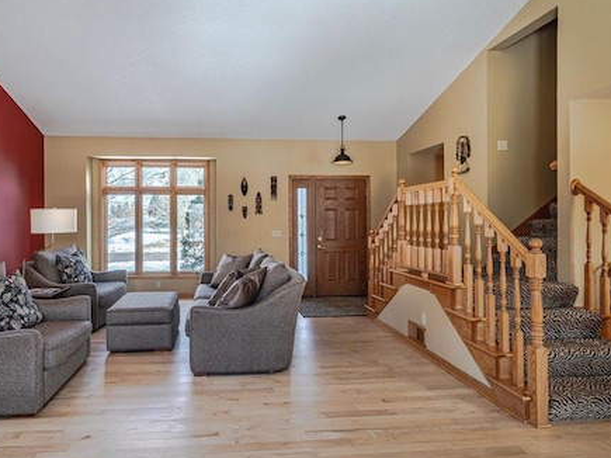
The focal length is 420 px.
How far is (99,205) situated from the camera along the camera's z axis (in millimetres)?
6904

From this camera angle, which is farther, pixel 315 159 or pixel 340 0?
pixel 315 159

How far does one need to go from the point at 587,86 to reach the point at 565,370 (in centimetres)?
245

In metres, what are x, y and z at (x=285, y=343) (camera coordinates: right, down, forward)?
(-0.19, 1.01, 3.81)

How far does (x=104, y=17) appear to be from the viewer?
3993 mm

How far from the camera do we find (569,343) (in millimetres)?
3549

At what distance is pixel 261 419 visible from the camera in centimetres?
292

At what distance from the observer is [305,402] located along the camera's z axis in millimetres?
3204

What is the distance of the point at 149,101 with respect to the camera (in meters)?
5.60

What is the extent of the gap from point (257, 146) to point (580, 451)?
5644mm

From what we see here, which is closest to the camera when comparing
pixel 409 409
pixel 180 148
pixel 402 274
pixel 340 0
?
pixel 409 409

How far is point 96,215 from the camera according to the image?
22.5 feet

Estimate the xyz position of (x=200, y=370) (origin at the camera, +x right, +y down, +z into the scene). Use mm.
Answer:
(-925, 1224, 3681)

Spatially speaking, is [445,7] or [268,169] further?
[268,169]

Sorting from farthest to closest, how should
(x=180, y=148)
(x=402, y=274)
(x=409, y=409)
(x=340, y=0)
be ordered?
1. (x=180, y=148)
2. (x=402, y=274)
3. (x=340, y=0)
4. (x=409, y=409)

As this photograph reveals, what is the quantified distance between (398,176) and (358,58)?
2.80 meters

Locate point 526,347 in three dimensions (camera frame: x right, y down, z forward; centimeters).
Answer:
(168, 91, 345)

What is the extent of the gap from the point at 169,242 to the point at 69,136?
2321 millimetres

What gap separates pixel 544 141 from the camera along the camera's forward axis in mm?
5301

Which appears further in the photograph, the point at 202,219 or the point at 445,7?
the point at 202,219

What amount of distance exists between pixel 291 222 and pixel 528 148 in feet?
11.8

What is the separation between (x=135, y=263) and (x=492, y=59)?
600cm

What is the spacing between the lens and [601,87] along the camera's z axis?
150 inches
